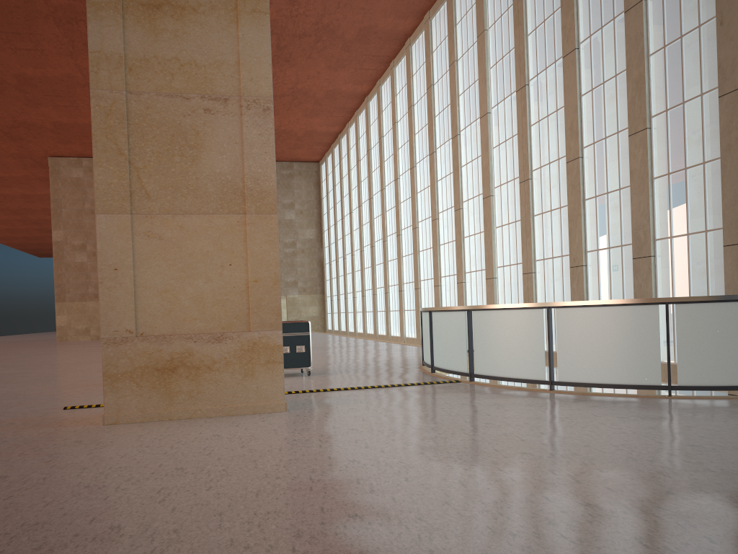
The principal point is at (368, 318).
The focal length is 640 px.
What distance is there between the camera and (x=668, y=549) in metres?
4.42

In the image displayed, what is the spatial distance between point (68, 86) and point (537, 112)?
108 feet

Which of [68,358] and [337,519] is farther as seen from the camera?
[68,358]

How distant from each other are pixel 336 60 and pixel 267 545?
39071mm

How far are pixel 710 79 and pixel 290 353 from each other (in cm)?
1261

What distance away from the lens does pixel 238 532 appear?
510cm

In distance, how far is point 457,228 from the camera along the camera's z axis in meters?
30.8

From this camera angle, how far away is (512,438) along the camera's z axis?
828 centimetres

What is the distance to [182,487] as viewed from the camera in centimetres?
653

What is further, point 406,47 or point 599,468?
point 406,47

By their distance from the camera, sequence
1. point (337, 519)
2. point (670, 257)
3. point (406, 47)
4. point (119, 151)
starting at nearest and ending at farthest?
1. point (337, 519)
2. point (119, 151)
3. point (670, 257)
4. point (406, 47)

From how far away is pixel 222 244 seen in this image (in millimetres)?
11144

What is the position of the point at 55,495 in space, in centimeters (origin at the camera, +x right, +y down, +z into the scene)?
(-316, 177, 642)

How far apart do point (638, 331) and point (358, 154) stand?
133ft

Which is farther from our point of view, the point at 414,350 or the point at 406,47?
the point at 406,47

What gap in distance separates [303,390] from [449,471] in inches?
302

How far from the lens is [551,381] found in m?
12.6

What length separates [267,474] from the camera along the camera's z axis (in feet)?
22.8

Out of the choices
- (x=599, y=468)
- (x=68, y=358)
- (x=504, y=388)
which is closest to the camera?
(x=599, y=468)

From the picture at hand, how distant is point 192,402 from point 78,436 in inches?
76.5

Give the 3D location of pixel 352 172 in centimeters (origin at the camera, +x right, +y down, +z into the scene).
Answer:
(-133, -1195, 5223)

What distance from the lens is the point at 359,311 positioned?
51.6 meters

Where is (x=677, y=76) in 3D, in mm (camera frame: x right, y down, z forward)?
(7972, -6242, 16464)
